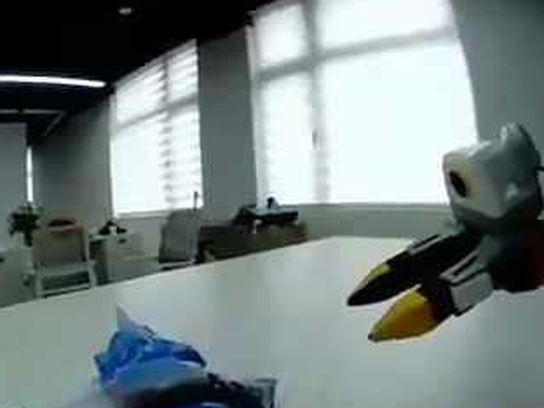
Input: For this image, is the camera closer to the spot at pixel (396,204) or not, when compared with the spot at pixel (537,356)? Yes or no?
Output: no
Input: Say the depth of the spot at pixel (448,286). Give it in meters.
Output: ~0.24 meters
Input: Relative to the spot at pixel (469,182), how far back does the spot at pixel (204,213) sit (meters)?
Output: ~3.32 meters
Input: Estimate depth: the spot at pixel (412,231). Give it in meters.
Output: ~2.23 meters
